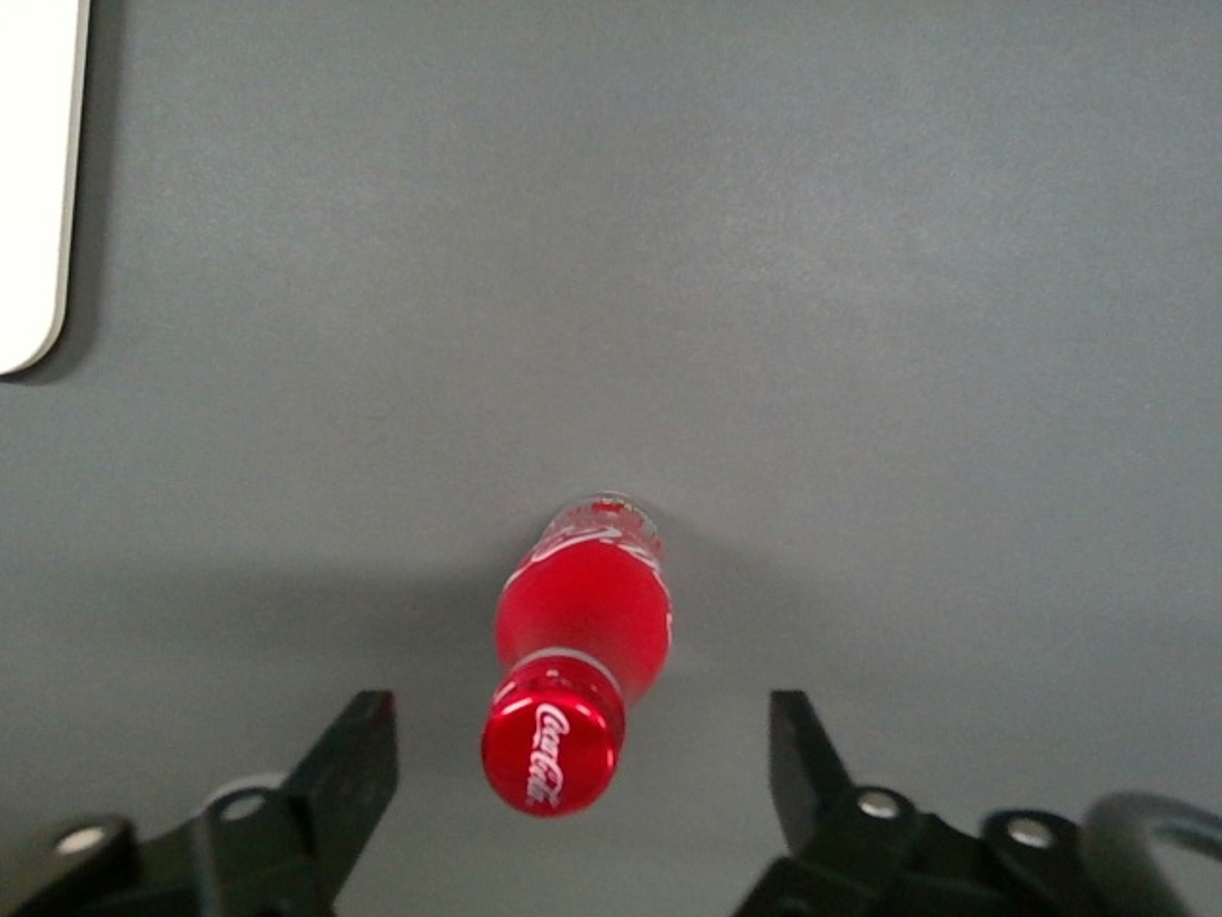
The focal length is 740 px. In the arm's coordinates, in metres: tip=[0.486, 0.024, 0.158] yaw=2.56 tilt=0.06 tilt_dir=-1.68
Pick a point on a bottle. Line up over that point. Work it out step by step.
Bottle: at (583, 610)
Where the gripper would land: (573, 712)
Offset right in the picture: about 0.000 m
Offset up in the picture: about 0.014 m
Picture right, in the arm's axes = (cos(yaw), sin(yaw)) = (cos(2.56), sin(2.56)) = (-0.836, 0.549)
Picture up, in the arm's axes = (-sin(yaw), cos(yaw)) = (-0.549, -0.836)
Move = offset right * picture right + offset up * picture up = 0.000 * (-0.836, 0.549) + 0.014 * (-0.549, -0.836) = (-0.008, -0.012) m
Goal = tip + move = (0.486, 0.024) + (-0.008, -0.012) = (0.478, 0.012) m
Distance to move = sqrt((-0.008)^2 + (-0.012)^2) = 0.014 m
Lined up to begin with (within 0.02 m)? 0.014 < 0.02, so yes
